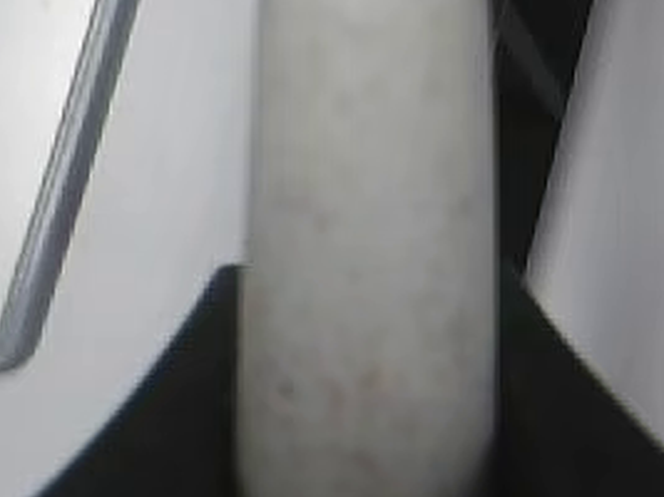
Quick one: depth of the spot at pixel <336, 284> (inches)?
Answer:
roughly 3.4 in
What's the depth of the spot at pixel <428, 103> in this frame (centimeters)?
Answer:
roughly 8.5 cm
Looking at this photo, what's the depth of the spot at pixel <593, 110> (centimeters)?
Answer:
roughly 35.7 cm
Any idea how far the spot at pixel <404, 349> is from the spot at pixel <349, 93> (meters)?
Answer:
roughly 0.018 m
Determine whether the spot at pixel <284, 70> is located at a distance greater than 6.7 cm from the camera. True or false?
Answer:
true
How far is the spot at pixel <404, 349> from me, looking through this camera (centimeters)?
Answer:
roughly 8.5 cm
